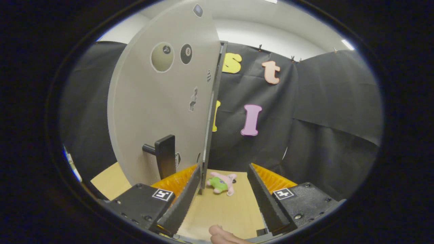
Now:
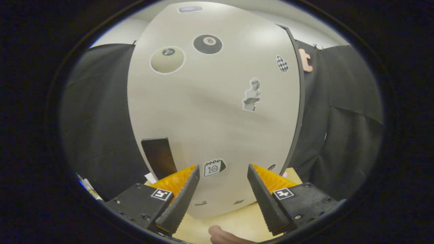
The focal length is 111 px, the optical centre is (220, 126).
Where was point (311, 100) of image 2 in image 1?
[270, 110]
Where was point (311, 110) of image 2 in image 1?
[269, 120]
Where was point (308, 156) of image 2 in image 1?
[265, 164]
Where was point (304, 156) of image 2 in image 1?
[261, 163]
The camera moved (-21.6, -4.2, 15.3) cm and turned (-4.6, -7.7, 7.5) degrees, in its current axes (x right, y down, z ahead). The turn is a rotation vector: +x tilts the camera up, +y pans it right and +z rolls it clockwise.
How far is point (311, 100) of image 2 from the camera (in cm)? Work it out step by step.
Same point in image 1: (270, 110)
Lens distortion: too large to triangulate
Estimated depth ≈ 63.2 cm
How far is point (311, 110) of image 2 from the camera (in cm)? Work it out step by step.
Same point in image 1: (269, 120)
Lens distortion: too large to triangulate
Estimated depth ≈ 65.6 cm
